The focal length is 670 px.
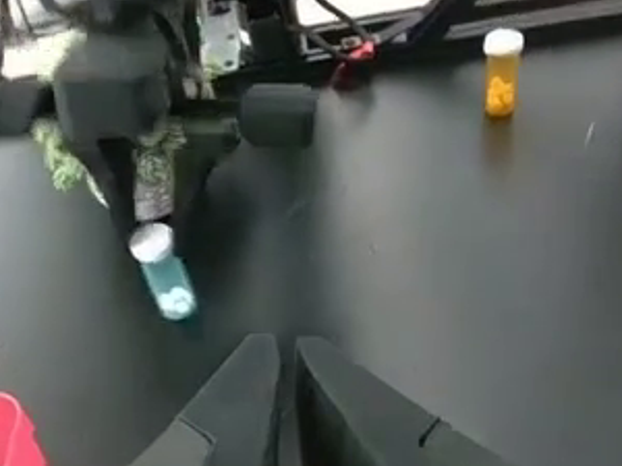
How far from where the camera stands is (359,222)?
52.1cm

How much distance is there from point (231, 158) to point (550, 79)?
0.946ft

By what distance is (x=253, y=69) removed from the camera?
0.65 metres

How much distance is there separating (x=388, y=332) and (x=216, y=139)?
170 mm

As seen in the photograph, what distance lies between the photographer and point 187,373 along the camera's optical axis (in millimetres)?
438

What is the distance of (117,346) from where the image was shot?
462 mm

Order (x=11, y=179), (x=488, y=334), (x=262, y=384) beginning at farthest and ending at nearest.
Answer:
1. (x=11, y=179)
2. (x=488, y=334)
3. (x=262, y=384)

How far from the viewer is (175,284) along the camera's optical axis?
0.45 meters

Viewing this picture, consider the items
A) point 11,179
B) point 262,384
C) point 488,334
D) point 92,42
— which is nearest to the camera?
point 262,384

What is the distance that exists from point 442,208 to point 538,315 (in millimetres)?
115

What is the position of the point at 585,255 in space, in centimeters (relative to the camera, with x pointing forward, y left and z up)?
(47.2, -18.1, -1.5)

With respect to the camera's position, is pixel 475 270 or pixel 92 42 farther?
pixel 475 270

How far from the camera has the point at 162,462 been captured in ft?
0.21

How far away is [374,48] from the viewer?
2.171 feet

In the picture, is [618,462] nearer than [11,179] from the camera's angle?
Yes

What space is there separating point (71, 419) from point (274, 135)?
0.753 ft

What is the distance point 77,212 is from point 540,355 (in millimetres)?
384

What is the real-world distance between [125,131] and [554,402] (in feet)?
0.93

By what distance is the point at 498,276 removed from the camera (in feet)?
1.54

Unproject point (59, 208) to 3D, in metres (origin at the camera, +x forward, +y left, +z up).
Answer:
(0.580, 0.226, 0.023)

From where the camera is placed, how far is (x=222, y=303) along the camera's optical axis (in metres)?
0.48

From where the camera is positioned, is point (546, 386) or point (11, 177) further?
point (11, 177)

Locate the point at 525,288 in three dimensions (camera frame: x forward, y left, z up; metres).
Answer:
(0.459, -0.138, -0.037)
